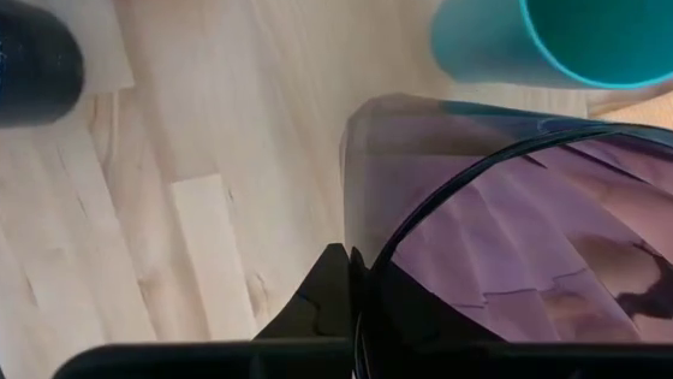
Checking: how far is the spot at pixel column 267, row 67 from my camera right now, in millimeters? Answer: About 291mm.
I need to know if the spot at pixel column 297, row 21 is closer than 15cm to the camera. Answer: No.
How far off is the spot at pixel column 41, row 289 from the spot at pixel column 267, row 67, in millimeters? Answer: About 269mm.
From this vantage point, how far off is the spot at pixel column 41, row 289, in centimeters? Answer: About 32.2cm.
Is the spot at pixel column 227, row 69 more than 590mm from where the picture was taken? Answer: No.
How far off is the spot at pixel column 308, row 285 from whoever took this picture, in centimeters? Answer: About 7.9cm.
